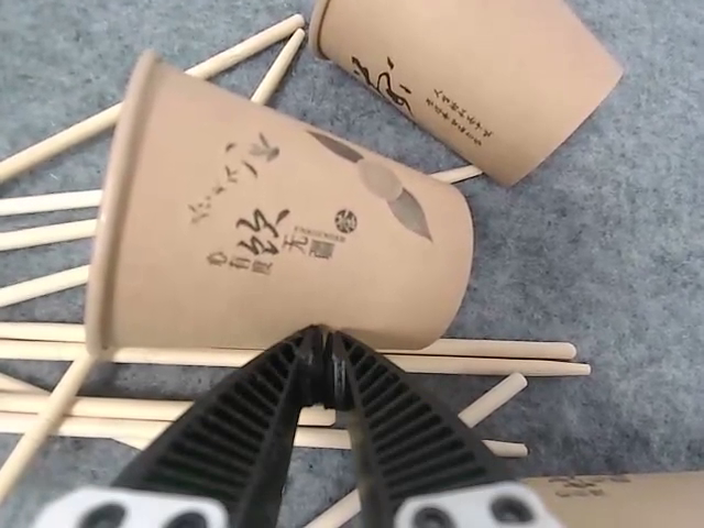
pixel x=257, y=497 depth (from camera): 8 cm
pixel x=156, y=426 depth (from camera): 15 cm
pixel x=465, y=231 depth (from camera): 13 cm
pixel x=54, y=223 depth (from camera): 17 cm
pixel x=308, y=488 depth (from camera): 15 cm
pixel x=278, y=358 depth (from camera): 11 cm
